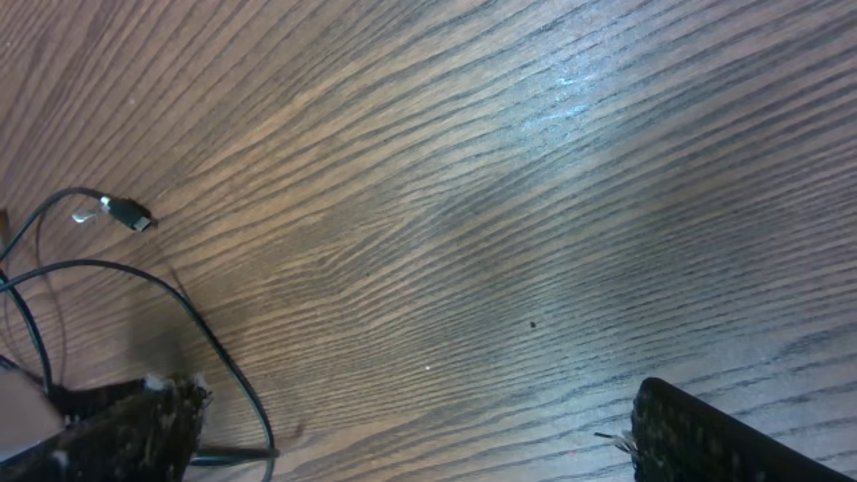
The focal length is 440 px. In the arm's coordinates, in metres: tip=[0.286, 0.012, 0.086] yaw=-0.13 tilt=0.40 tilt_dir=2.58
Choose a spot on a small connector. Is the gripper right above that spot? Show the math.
Small connector: pixel (131, 214)
Going straight down, the gripper lands at: (509, 266)
Error right in the image ≈ -0.229 m
Error up in the image ≈ 0.003 m
Image right, in the arm's axes = (cos(yaw), sin(yaw)) = (cos(-0.13), sin(-0.13)) = (0.992, -0.130)
Image up, in the arm's axes = (-sin(yaw), cos(yaw)) = (0.130, 0.992)
Move = error right × image right + error up × image up = -0.229 × (0.992, -0.130) + 0.003 × (0.130, 0.992) = (-0.227, 0.033) m
Target = tip + move = (0.286, 0.012) + (-0.227, 0.033) = (0.059, 0.045) m
Length of the move = √((-0.227)² + 0.033²) = 0.229 m
Lined up (within 0.02 m)? 0.229 ≥ 0.02, so no
